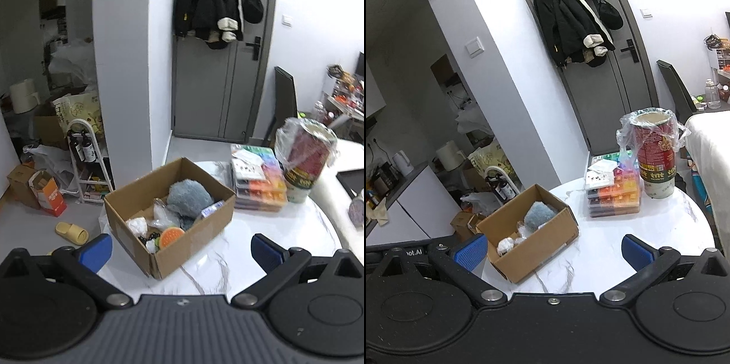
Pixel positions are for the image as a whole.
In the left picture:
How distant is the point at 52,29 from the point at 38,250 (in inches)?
100.99

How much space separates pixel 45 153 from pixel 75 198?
1.283ft

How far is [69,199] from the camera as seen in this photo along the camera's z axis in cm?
142.1

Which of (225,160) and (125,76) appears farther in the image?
(225,160)

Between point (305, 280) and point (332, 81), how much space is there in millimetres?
2077

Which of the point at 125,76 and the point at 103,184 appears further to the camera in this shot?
the point at 103,184

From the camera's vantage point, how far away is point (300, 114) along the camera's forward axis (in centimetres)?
162.6

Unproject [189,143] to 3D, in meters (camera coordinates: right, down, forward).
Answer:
(0.073, -0.361, 2.040)

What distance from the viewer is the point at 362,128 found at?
1.599m

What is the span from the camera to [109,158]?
119.2cm

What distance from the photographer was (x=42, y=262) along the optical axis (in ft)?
0.260

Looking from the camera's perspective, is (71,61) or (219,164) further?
(71,61)

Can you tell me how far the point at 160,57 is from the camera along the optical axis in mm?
1115

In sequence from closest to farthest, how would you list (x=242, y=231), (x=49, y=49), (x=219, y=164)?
(x=242, y=231), (x=219, y=164), (x=49, y=49)

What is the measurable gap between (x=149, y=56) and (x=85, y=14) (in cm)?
104.2

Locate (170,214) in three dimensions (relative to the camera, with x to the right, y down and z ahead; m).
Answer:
(-0.023, 0.064, 0.440)

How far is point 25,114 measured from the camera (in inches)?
53.63

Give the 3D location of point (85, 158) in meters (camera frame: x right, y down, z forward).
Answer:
(-0.534, -0.132, 1.127)

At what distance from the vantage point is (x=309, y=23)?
1229 millimetres

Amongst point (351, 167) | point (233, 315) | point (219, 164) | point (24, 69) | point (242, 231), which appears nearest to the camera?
point (233, 315)

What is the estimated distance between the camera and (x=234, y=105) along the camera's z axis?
1864 millimetres

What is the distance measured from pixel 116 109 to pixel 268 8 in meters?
1.453

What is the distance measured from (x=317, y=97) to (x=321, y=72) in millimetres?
250
